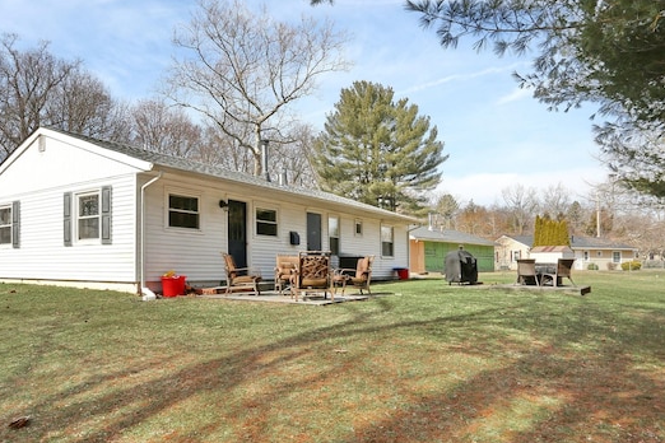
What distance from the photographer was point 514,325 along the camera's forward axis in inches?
258

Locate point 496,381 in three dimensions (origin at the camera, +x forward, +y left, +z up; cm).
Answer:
(394, -133, -130)

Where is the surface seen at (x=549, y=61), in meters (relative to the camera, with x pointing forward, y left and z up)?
(5.30, -2.33, 1.72)

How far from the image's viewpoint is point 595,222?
60046 millimetres

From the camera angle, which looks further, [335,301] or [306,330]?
[335,301]

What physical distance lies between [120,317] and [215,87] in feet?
67.9

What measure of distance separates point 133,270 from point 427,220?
27576 mm

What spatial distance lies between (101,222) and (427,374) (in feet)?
29.1

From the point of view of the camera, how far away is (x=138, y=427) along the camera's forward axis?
2.90 metres

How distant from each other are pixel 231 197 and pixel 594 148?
26.7 ft

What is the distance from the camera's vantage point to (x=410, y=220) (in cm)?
2066

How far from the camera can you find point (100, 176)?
35.1 feet

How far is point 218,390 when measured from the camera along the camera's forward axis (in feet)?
11.6

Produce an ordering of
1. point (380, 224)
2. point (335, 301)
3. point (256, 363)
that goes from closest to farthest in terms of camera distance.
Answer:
1. point (256, 363)
2. point (335, 301)
3. point (380, 224)

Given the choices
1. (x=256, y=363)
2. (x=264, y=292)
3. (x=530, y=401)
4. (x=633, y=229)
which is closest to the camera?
(x=530, y=401)

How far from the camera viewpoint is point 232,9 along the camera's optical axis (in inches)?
952

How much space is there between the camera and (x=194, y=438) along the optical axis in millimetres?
2735

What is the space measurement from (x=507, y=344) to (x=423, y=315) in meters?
1.95

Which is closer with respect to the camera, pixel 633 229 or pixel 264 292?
pixel 264 292

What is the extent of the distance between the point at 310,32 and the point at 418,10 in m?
21.2

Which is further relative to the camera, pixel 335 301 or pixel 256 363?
pixel 335 301

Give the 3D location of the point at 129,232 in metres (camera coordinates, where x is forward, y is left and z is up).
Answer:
(9.96, 4.29, -0.23)

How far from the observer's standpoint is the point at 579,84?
5407 millimetres
